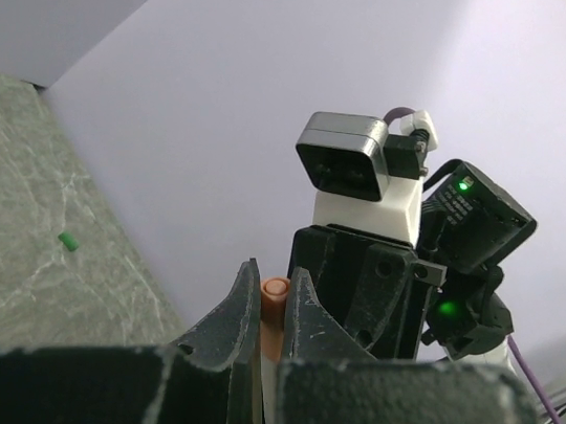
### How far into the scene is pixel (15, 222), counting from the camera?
approximately 22.5 inches

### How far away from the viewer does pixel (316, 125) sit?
approximately 8.0 inches

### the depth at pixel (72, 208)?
approximately 27.4 inches

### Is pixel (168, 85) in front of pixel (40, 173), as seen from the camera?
no

